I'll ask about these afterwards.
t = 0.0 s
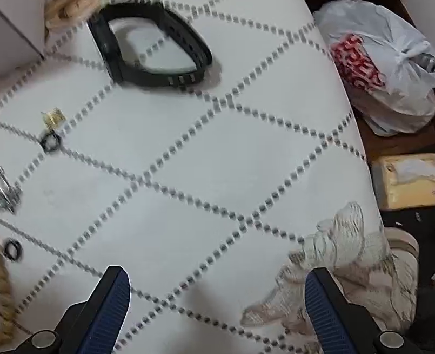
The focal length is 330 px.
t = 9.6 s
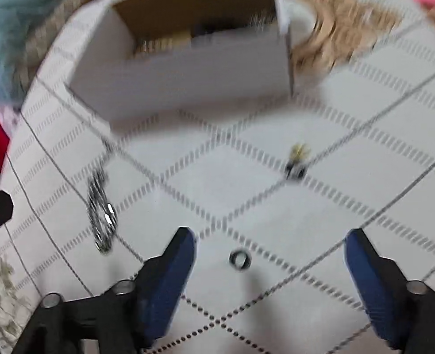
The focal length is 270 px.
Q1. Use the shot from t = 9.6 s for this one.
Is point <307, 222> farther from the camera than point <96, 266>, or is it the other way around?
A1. Point <96, 266>.

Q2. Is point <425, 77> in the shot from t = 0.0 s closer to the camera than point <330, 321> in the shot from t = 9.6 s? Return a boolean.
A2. False

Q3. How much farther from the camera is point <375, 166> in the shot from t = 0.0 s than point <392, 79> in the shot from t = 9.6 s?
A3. 368 millimetres.

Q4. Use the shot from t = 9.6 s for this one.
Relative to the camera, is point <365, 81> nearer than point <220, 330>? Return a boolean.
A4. False

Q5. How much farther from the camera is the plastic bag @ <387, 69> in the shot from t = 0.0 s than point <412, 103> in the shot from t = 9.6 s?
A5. 291 millimetres.

